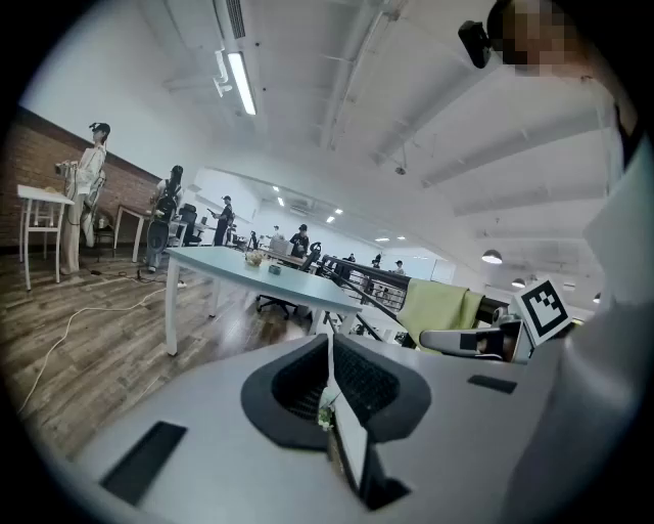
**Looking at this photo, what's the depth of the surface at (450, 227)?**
3992 mm

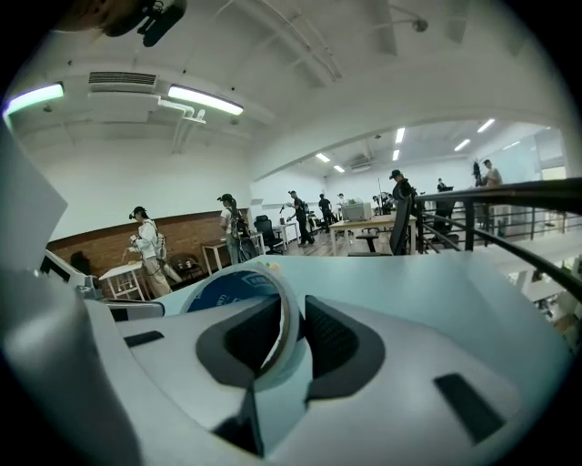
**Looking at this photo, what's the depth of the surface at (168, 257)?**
2169 mm

